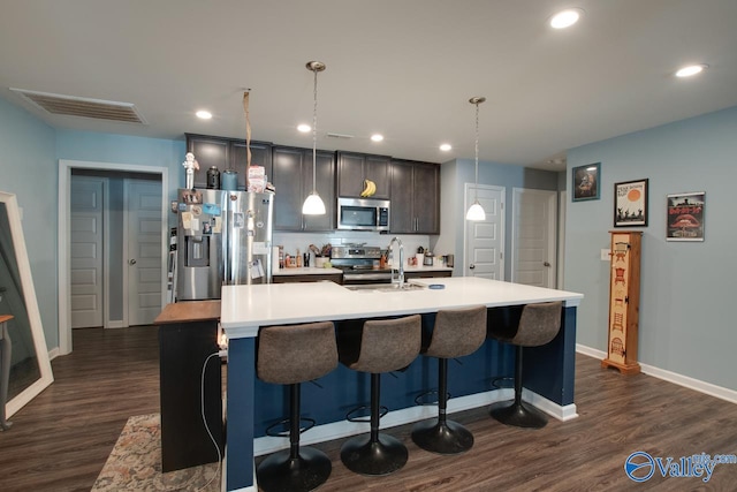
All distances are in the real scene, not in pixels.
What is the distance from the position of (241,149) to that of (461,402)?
3.51 meters

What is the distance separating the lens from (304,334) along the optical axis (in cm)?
171

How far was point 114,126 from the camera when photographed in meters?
3.59

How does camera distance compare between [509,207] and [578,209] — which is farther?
[509,207]

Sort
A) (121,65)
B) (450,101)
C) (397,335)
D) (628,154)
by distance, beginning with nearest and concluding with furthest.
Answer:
1. (397,335)
2. (121,65)
3. (450,101)
4. (628,154)

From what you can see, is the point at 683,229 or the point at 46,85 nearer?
the point at 46,85

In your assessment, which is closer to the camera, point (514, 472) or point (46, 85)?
point (514, 472)

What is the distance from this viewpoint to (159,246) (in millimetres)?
5168

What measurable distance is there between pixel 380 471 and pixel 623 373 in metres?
2.90

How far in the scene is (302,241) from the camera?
477 cm

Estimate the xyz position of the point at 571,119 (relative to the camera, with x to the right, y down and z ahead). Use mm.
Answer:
(1905, -1187, 3256)

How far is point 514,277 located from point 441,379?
11.8ft

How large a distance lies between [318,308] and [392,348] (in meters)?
0.46

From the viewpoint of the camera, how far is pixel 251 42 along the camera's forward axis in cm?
206

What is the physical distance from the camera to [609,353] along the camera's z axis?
143 inches

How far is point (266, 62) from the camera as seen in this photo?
7.52 ft

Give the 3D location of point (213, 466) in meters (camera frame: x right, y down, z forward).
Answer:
(-0.90, 1.27, 2.01)

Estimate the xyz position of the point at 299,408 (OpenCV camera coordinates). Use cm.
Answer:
(-40, 95, 203)

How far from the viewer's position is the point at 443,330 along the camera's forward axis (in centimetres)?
204

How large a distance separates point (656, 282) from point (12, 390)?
5.65 meters

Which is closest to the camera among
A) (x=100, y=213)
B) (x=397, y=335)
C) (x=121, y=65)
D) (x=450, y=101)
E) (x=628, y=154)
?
(x=397, y=335)

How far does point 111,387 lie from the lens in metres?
3.03

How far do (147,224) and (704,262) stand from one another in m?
6.57
